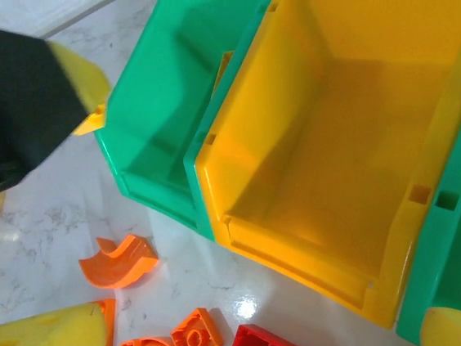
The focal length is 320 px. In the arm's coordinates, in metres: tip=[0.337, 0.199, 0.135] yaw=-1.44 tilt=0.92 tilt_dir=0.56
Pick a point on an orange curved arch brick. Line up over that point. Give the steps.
Orange curved arch brick: at (118, 266)
Where the gripper would land: (361, 325)
Offset right in the image ≈ -0.204 m
Offset up in the image ≈ 0.049 m
Image right, in the arm's axes = (cos(yaw), sin(yaw)) = (cos(-1.44), sin(-1.44)) = (0.130, -0.991)
Image up, in the arm's axes = (-sin(yaw), cos(yaw)) = (0.991, 0.130)
Move = offset right × image right + offset up × image up = -0.204 × (0.130, -0.991) + 0.049 × (0.991, 0.130) = (0.022, 0.209) m
Goal = tip + move = (0.337, 0.199) + (0.022, 0.209) = (0.359, 0.408) m
Distance to move = √(0.022² + 0.209²) = 0.210 m
Lined up before the move (within 0.02 m)? 0.210 ≥ 0.02, so no
